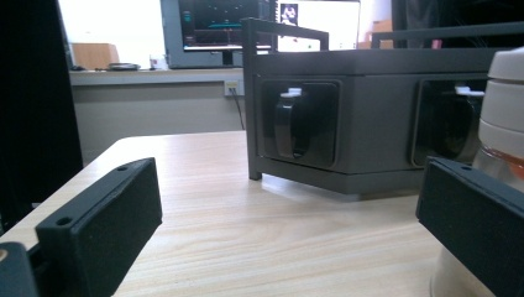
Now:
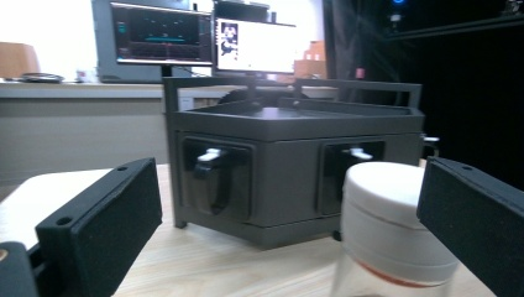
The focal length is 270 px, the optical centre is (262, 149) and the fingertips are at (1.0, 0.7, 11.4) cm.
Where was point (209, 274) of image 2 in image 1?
[290, 218]
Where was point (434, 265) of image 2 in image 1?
out of view
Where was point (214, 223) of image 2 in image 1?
[292, 173]
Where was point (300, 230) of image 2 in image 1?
[390, 182]
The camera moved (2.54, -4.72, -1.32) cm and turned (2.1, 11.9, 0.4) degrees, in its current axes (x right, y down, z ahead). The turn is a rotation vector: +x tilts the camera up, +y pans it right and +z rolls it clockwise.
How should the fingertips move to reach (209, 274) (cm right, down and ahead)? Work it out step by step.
Match in image 1: (290, 218)
Lens distortion: small
Without the rotation = (290, 218) rotated by (-2.1, -11.9, -0.4) degrees = (234, 229)
Disparity in y = 229 - 274 = -45 px
Pixels from centre = 229 - 149 = 80 px
Depth = (focal length × move down - pixels from centre × move ahead) / disparity = (270 × (-4.72) - 80 × (-1.32)) / (-45) = (-1274.4 - (-105.6)) / (-45) = -1168.8 / (-45) = 26.0 cm
Right of the camera = (x - centre x) × depth / focal length = (209 - 262) × 26.0 / 270 = -5.1 cm
Down from the camera = (y - centre y) × depth / focal length = (274 - 149) × 26.0 / 270 = 12.0 cm
From the fingertips = (right, down, depth) - fingertips = (-5.1, 12.0, 26.0) - (1.0, 0.7, 11.4) = (-6.1, 11.3, 14.6) cm
Would the fingertips close on that exact spot? no
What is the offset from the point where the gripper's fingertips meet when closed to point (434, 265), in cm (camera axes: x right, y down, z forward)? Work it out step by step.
Match in image 1: out of view, so can't triangulate
Depth ≈ 12.3 cm
Right of the camera ≈ 8.0 cm
Down from the camera ≈ 5.4 cm
From the fingertips = (right, down, depth) - fingertips = (8.0, 5.4, 12.3) - (1.0, 0.7, 11.4) = (7.0, 4.7, 0.9) cm
Would the fingertips close on that exact spot? no
